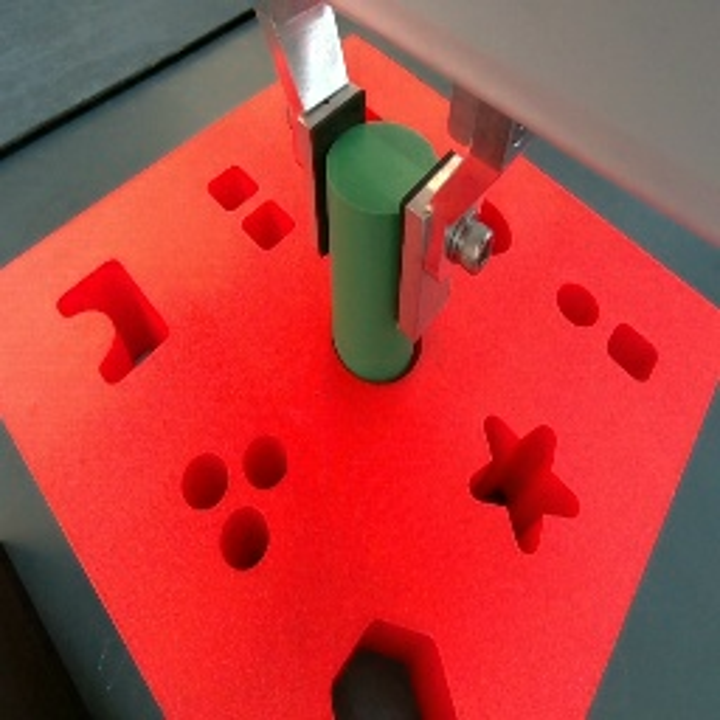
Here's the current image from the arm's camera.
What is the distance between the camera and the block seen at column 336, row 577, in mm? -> 132 mm
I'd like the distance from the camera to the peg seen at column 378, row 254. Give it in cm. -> 12.6 cm
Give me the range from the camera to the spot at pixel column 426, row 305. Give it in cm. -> 13.0 cm
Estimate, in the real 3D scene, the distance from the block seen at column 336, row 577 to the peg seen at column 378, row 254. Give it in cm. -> 7.3 cm
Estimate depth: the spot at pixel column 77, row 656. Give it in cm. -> 16.1 cm
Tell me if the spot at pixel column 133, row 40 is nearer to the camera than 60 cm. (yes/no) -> Yes
